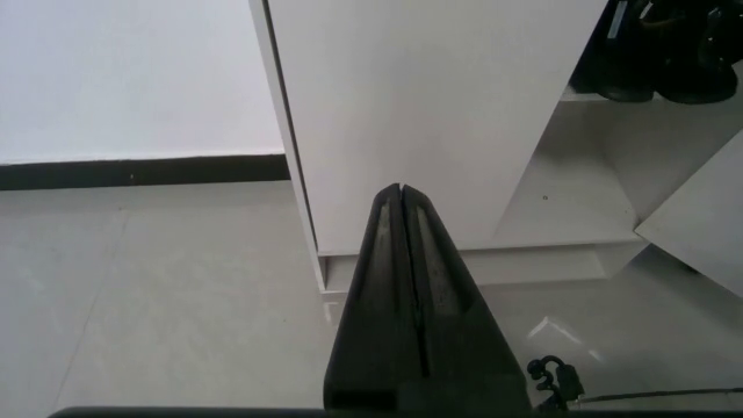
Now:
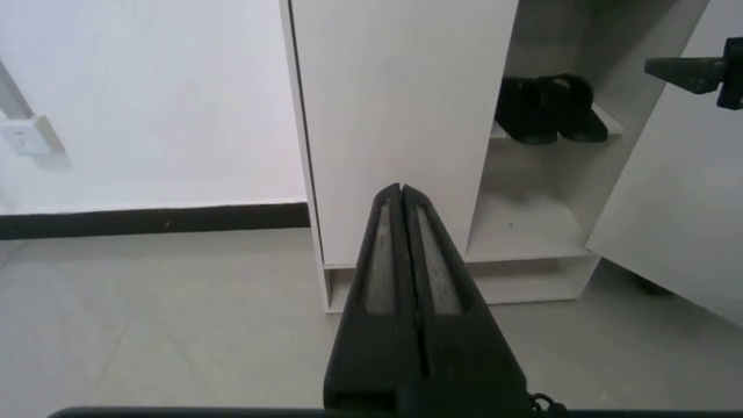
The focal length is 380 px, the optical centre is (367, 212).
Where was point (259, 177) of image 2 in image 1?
[237, 123]
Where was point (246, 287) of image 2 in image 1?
[229, 257]
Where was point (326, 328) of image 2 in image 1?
[323, 308]
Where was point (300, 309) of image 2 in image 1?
[291, 286]
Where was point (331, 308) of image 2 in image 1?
[327, 289]
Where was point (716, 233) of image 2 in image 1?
out of view
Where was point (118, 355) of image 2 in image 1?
[85, 340]
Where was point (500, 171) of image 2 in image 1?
hidden
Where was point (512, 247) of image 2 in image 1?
[547, 230]
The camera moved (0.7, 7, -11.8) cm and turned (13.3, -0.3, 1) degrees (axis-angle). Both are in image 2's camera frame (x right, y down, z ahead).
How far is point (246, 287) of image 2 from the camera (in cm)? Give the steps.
Same point in image 1: (229, 257)
Lens distortion: small
Without the rotation = (229, 257) rotated by (-13.3, 0.3, -1) degrees = (225, 353)
Disparity in y = 353 - 287 = 66 px
Pixels from centre = 353 - 212 = 141 px
Depth = (focal length * move down - pixels from centre * move ahead) / disparity = (380 * 7 - 141 * (-11.8)) / 66 = (2660 - (-1663.8)) / 66 = 4323.8 / 66 = 65.5 cm
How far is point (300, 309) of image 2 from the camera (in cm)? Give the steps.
Same point in image 1: (291, 286)
Lens distortion: small
Without the rotation = (291, 286) rotated by (-13.3, 0.3, -1) degrees = (289, 385)
Disparity in y = 385 - 309 = 76 px
Pixels from centre = 385 - 212 = 173 px
Depth = (focal length * move down - pixels from centre * move ahead) / disparity = (380 * 7 - 173 * (-11.8)) / 76 = (2660 - (-2041.4)) / 76 = 4701.4 / 76 = 61.9 cm
